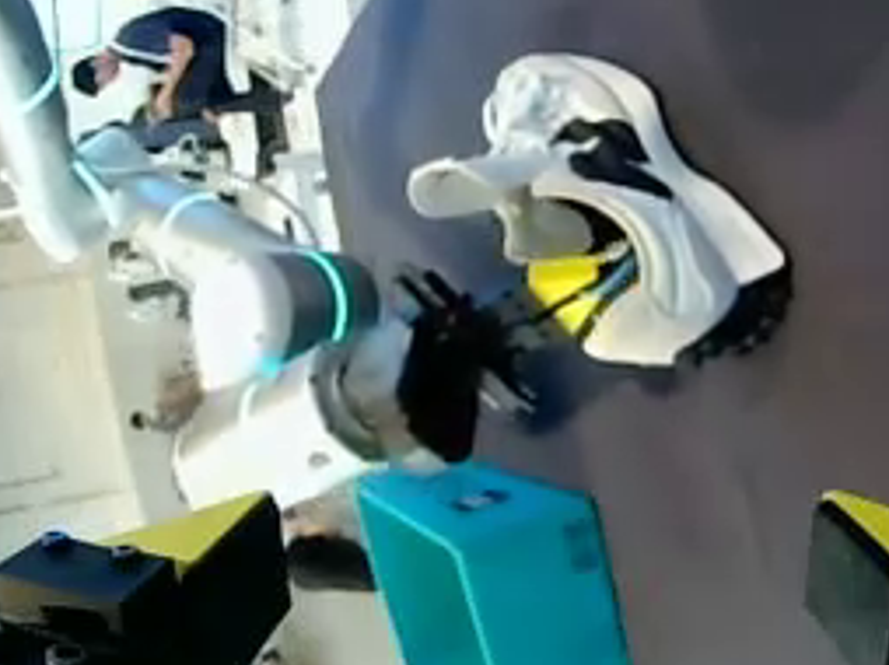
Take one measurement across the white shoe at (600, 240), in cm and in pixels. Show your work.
Actual size ≈ 13.7 cm
Opposite edges: (543, 305), (681, 151)
Size in pixels = √((681 - 543)² + (305 - 151)²) = 207 px
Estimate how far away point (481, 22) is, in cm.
70.4
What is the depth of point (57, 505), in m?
5.322
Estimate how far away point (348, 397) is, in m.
0.464
